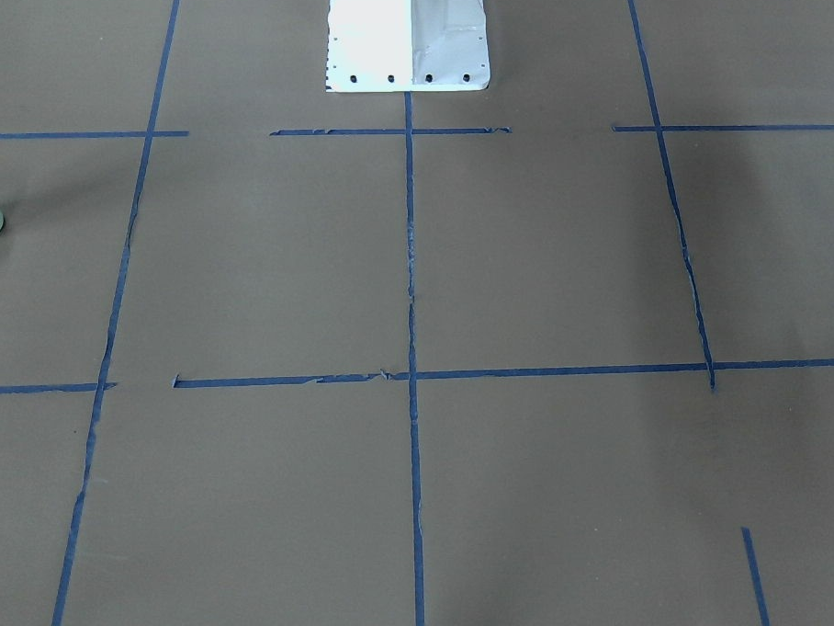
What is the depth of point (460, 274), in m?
0.901
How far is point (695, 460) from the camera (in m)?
0.807
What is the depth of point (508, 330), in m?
0.870
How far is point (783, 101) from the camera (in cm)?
105.9
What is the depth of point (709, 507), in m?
0.783
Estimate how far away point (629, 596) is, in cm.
74.0
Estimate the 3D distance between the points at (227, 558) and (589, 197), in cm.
68.8
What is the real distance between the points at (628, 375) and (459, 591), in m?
0.345
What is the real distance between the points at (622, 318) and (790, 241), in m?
0.298
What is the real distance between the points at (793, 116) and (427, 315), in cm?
70.1
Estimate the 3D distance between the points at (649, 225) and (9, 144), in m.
0.970
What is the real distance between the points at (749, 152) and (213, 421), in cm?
88.7
